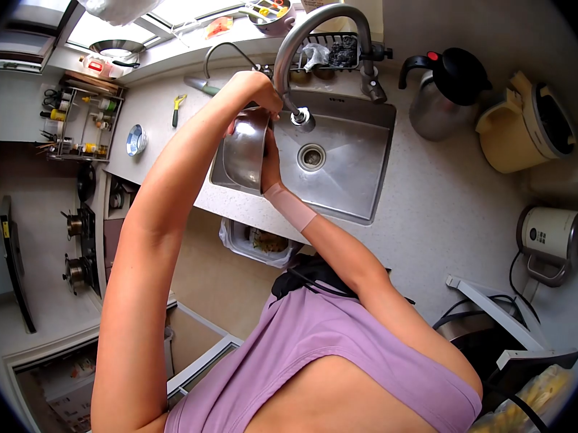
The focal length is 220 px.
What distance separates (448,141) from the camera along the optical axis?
0.464 meters

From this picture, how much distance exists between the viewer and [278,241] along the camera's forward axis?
89.0cm

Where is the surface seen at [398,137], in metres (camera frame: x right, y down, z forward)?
(0.299, -0.214, 0.523)

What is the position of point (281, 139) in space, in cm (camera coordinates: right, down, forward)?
(-3.1, -32.0, 88.9)

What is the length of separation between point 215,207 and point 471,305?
34.90 inches

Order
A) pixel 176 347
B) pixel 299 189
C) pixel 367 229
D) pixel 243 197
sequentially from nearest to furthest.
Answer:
pixel 367 229 → pixel 243 197 → pixel 299 189 → pixel 176 347

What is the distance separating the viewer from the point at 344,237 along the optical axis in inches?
14.25

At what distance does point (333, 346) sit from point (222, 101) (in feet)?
1.018

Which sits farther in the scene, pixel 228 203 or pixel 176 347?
pixel 176 347

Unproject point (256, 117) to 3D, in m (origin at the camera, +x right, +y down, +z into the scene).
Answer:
(-0.053, -0.162, 0.338)

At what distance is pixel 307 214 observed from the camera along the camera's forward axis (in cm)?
38.3

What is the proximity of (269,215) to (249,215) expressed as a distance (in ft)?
0.217

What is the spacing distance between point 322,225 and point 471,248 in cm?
47.0

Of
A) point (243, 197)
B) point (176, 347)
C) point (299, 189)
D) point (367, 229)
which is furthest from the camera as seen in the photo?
point (176, 347)

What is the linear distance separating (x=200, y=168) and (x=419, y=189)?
532 mm

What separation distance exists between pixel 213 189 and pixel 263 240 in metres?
0.284

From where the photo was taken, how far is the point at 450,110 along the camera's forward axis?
32.8cm

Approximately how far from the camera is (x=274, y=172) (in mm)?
398

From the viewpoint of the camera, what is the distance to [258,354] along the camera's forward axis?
9.54 inches

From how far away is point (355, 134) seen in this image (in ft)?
2.637

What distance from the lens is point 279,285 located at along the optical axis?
524 mm

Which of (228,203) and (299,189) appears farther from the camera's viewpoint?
(299,189)

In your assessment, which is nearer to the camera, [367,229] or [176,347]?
[367,229]
